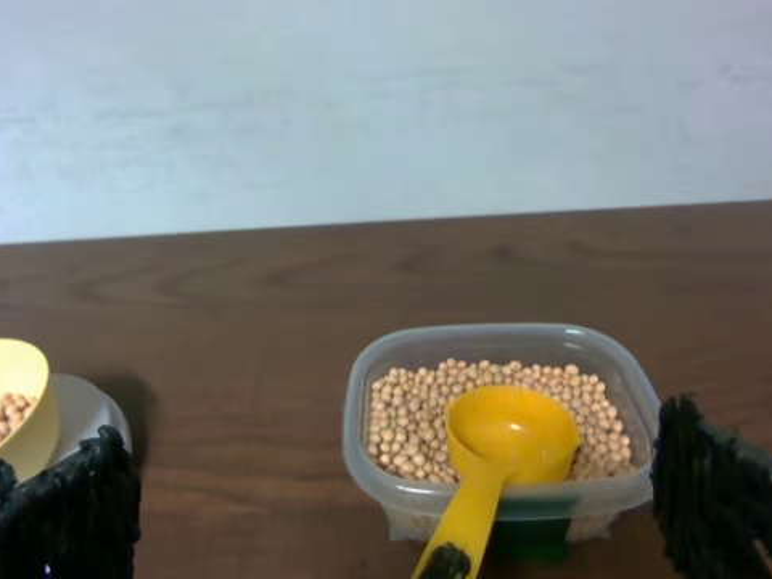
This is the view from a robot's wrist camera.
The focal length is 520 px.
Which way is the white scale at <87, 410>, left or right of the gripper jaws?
I'm going with left.
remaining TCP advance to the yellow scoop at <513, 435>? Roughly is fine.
Roughly 16 cm ahead of the tips.
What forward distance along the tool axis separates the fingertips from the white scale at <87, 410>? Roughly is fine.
20 cm.
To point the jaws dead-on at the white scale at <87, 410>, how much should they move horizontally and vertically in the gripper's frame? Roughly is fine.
The gripper should go 19 cm left and 14 cm down.
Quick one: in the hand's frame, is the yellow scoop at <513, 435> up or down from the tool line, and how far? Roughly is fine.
Go 12 cm down.
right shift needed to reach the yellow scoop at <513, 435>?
yep
